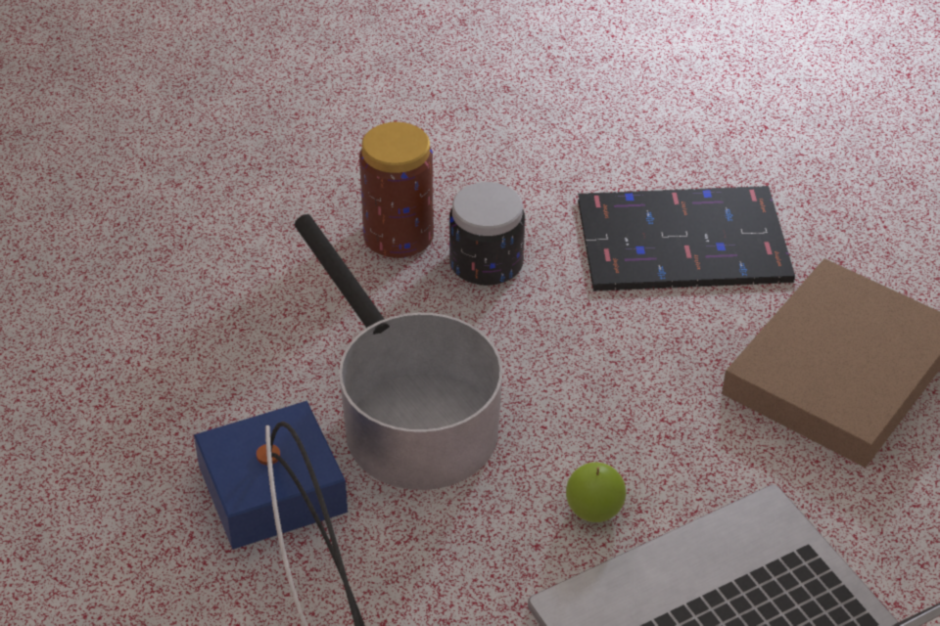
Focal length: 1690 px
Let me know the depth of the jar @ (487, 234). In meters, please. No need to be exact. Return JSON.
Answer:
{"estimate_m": 1.9}
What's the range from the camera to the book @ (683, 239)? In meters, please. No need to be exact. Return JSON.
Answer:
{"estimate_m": 2.0}
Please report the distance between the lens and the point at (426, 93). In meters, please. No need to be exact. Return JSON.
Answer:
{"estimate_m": 2.2}
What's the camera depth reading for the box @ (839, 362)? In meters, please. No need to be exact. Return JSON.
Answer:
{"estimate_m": 1.8}
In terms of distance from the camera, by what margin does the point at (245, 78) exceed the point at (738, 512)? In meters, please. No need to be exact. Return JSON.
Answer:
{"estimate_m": 0.5}
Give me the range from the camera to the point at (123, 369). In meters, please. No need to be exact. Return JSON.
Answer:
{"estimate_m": 1.9}
